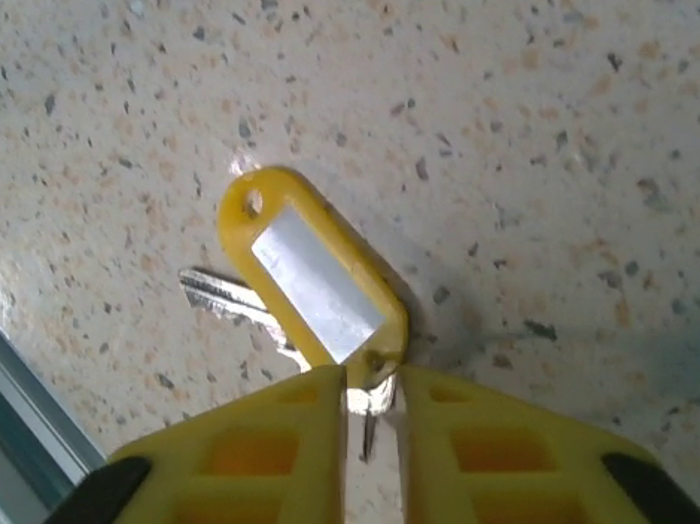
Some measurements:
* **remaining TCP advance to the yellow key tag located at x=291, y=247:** 2.9 cm
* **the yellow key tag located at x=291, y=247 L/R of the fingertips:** left
